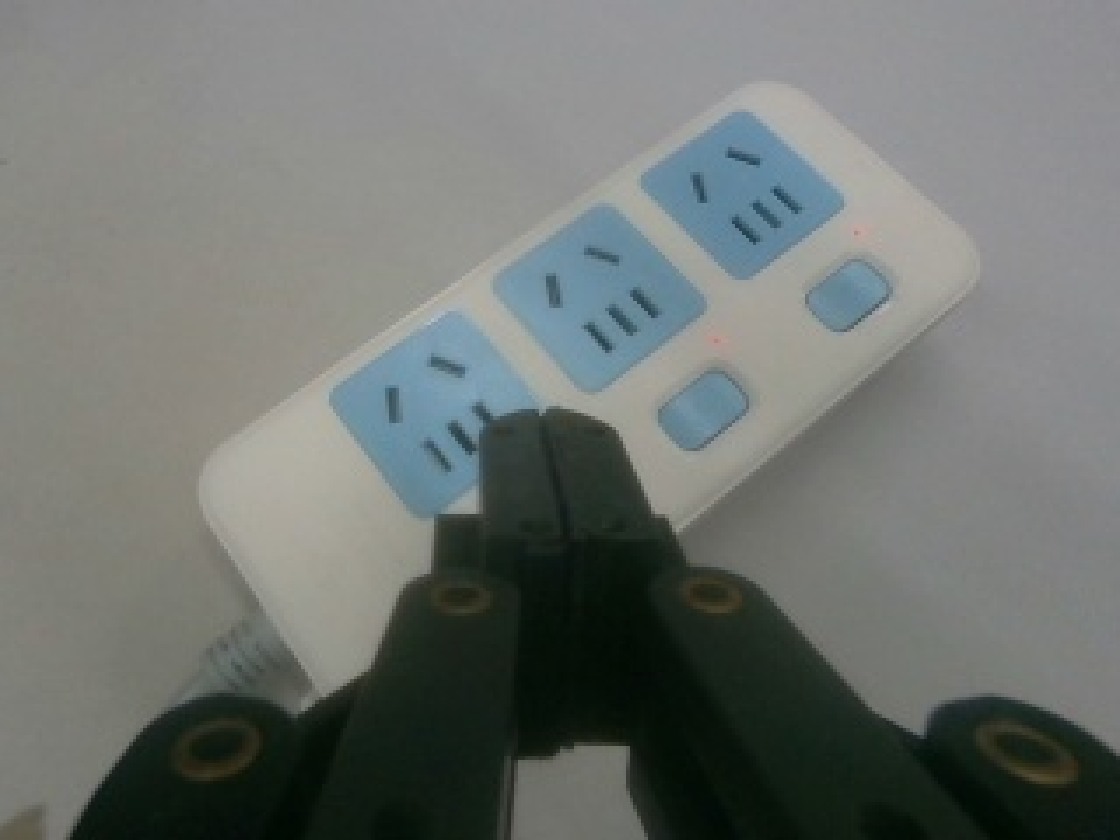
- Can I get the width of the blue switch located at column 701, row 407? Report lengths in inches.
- 0.4 in
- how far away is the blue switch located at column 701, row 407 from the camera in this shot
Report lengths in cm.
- 15.3 cm
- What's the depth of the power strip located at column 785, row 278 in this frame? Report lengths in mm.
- 162 mm
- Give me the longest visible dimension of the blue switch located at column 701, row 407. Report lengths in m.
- 0.018 m
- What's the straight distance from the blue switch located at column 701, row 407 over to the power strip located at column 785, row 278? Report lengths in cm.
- 3.6 cm
